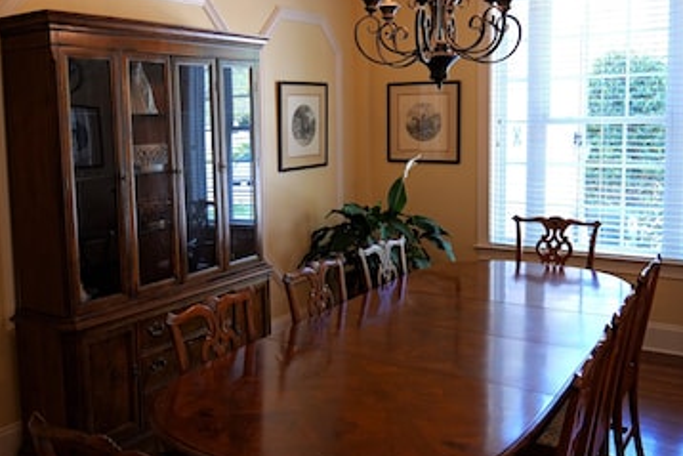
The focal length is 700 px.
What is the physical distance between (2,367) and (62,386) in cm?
36

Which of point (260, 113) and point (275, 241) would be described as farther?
point (275, 241)

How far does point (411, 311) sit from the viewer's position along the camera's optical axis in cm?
290

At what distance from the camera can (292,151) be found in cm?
484

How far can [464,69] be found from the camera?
511 centimetres

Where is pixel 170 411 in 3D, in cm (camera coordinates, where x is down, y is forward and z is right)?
(51, 194, -47)

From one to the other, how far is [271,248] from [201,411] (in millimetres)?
2802

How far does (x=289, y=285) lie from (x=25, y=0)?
1767 mm

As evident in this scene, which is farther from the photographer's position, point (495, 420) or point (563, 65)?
point (563, 65)

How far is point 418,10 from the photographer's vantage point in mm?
2473

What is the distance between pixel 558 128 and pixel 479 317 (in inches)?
100

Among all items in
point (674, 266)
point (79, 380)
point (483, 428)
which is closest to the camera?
point (483, 428)

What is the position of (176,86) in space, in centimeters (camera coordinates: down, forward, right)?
(-69, 333, -81)

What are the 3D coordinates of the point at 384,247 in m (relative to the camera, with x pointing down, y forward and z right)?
(0.09, 3.57, 0.21)

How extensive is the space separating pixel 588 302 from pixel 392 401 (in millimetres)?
1401

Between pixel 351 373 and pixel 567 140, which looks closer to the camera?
pixel 351 373

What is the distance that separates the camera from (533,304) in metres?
3.02

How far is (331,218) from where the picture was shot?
5.29 meters

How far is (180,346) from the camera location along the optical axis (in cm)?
227

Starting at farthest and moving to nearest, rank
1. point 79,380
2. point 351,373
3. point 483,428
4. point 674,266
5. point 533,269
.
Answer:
point 674,266
point 533,269
point 79,380
point 351,373
point 483,428

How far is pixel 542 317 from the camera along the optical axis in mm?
2821

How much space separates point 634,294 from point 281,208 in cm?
277

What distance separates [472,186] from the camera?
5.22 metres
